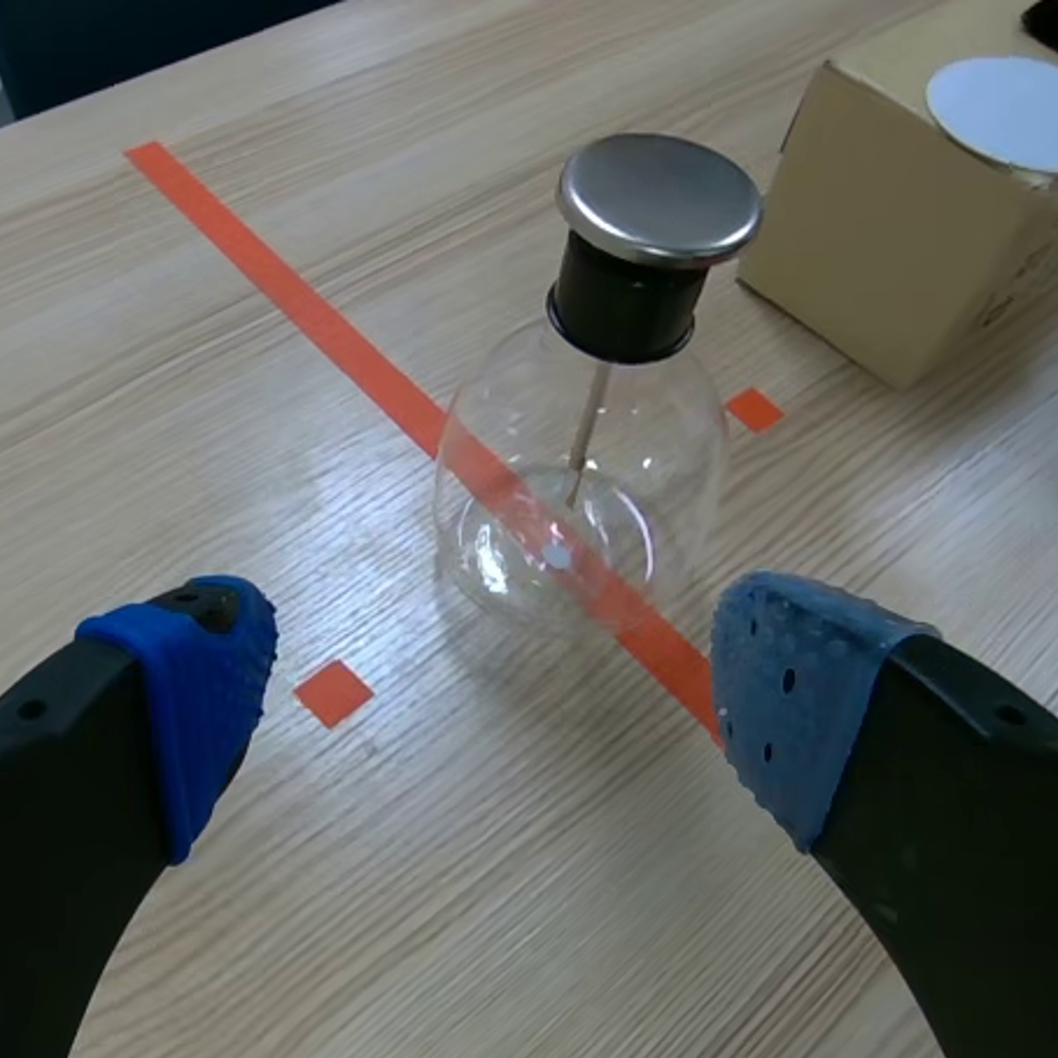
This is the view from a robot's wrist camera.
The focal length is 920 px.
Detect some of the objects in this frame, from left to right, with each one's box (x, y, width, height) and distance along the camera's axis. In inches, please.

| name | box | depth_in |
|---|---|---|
| clear glass bottle | [436, 135, 324, 499] | 10.3 |
| black object | [548, 233, 160, 131] | 9.0 |

